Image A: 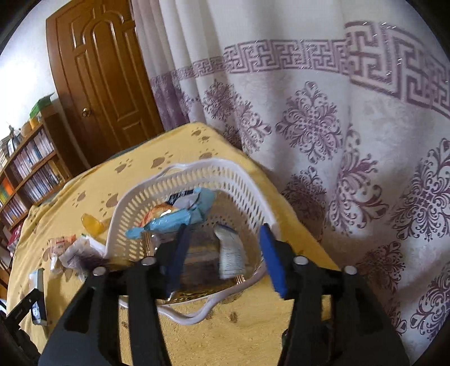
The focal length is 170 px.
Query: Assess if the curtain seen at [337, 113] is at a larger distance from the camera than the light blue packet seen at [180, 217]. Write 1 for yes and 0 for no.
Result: 1
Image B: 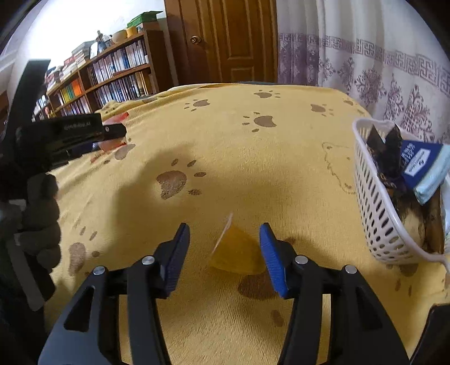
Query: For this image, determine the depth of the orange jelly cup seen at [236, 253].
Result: 136 millimetres.
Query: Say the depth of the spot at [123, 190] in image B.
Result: 202 millimetres.
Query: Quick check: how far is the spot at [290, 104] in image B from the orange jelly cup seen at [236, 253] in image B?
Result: 318 millimetres.
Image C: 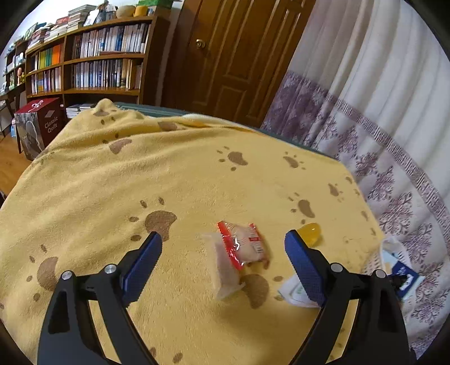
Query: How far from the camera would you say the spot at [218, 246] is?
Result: 183 millimetres.
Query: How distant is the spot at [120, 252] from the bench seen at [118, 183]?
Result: 100 millimetres.
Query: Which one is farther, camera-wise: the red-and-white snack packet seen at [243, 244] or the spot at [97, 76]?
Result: The spot at [97, 76].
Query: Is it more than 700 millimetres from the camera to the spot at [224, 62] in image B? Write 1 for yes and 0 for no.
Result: 1
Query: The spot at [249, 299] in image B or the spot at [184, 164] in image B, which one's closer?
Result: The spot at [249, 299] in image B.
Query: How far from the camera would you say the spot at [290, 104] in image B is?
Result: 319 millimetres.
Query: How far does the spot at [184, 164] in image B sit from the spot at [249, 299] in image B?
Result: 173 millimetres.
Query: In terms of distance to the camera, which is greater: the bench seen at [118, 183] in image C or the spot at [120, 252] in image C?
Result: The bench seen at [118, 183] in image C.
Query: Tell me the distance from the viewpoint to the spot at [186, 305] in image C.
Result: 145 millimetres.
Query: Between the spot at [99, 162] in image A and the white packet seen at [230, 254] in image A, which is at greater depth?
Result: The spot at [99, 162] in image A.
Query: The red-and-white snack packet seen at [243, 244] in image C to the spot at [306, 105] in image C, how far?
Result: 899 millimetres.
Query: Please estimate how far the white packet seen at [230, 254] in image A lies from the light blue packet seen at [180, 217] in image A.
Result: 53 millimetres.
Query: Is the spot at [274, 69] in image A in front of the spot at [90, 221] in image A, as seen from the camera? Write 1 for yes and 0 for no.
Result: 1
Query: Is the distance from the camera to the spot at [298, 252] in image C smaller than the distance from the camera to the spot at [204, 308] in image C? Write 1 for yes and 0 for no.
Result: 1
